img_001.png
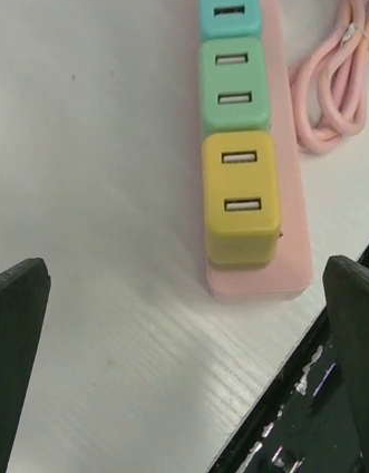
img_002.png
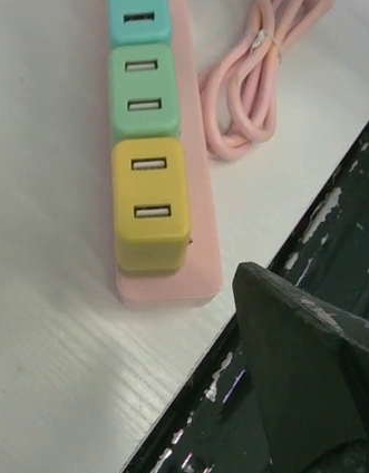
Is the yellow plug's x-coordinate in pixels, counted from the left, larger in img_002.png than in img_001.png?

No

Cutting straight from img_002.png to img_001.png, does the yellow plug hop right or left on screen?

Right

